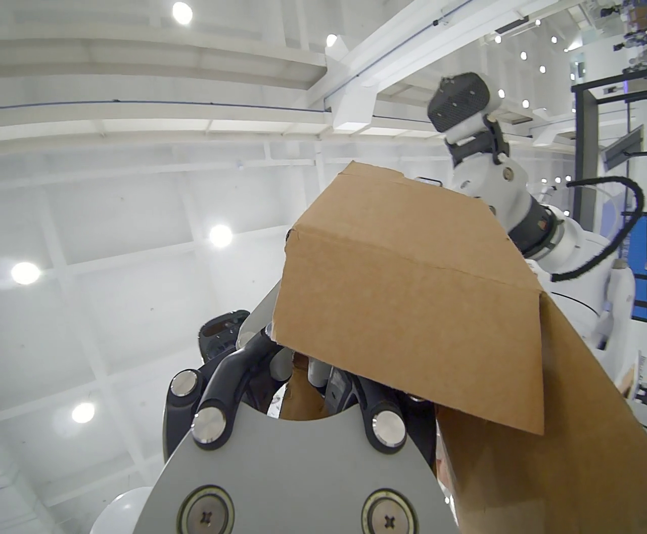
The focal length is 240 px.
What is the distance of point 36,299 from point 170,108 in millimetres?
4513

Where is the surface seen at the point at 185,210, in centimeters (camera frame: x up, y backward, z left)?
(108.9, -526.2, 265.3)

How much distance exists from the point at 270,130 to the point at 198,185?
76.59 inches

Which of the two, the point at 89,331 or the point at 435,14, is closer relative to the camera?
the point at 435,14

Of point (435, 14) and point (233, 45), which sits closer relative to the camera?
point (435, 14)

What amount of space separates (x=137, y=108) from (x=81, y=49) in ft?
4.128

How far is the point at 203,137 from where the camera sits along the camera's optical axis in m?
4.870

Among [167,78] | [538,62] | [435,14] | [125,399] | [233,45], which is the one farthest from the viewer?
[538,62]

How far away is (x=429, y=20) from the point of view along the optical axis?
258.0 centimetres

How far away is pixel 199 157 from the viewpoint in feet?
16.891

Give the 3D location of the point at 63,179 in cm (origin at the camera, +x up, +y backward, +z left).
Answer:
(158.7, -447.0, 467.6)

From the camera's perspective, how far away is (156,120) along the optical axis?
407.9 centimetres

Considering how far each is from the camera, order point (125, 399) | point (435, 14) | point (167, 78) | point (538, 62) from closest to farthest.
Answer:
point (435, 14), point (167, 78), point (125, 399), point (538, 62)

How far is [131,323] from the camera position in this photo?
5182mm

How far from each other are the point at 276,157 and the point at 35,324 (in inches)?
235.98

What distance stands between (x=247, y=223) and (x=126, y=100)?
3.191 meters

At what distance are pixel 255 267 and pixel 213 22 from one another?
4.920 metres

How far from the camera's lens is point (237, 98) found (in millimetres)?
5001

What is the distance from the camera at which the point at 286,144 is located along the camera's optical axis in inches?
219.18

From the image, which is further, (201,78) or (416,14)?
(201,78)

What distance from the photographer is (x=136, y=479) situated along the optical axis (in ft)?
16.219

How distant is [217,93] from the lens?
4.852m

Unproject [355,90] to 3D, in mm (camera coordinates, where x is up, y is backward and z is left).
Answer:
(3103, -4259, -874)
